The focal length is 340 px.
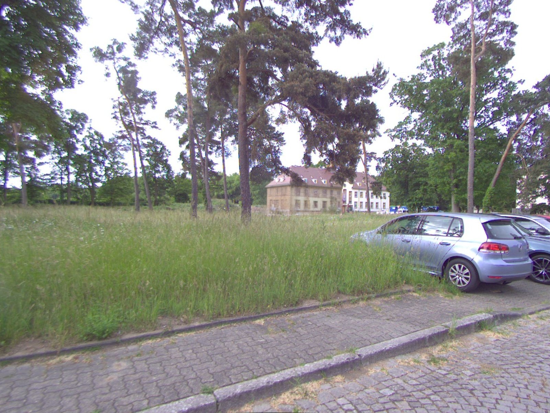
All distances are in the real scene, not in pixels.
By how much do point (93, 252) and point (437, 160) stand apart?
186 feet

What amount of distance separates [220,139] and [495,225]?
4525cm

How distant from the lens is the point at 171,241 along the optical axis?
5.11 m

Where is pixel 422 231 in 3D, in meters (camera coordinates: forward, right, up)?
(7.28, 3.18, -0.51)

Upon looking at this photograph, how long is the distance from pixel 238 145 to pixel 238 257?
10.3 meters

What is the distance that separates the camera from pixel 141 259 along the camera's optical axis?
15.3ft

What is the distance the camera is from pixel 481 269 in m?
6.16

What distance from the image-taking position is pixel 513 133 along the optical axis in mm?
48475

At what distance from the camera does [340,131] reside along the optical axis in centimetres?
1002

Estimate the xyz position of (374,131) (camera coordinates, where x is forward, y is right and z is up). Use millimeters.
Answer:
(9292, 2723, 1969)

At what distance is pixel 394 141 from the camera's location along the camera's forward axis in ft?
257

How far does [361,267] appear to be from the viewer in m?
6.03

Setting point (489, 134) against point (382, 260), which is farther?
point (489, 134)

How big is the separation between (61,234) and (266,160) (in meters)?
10.3

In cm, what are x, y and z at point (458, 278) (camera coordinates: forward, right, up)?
(644, 351, -132)

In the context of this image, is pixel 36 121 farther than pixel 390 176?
No

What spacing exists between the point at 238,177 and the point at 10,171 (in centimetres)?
8397

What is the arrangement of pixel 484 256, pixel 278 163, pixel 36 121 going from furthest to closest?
pixel 36 121, pixel 278 163, pixel 484 256

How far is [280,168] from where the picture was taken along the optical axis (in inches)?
544

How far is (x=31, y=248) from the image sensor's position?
4.00 meters

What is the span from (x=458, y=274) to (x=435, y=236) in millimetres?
849

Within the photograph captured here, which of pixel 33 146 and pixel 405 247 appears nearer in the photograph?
pixel 405 247

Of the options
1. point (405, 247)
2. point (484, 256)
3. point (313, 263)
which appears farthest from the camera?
point (405, 247)
